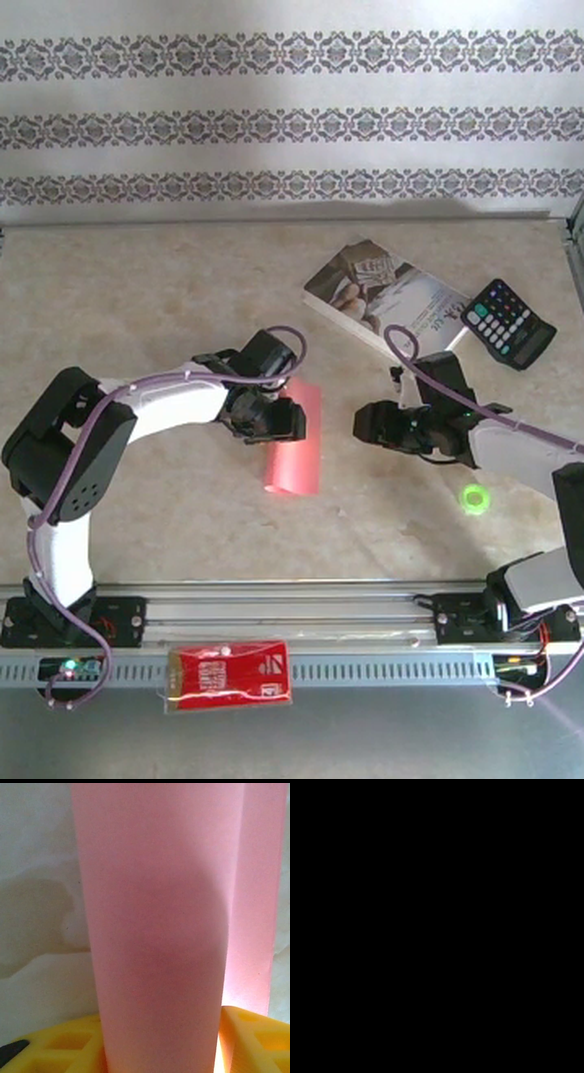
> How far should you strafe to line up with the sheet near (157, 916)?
For the sheet near (157, 916): 0.3 cm to the left.
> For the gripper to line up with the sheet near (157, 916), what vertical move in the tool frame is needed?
5.2 cm up.
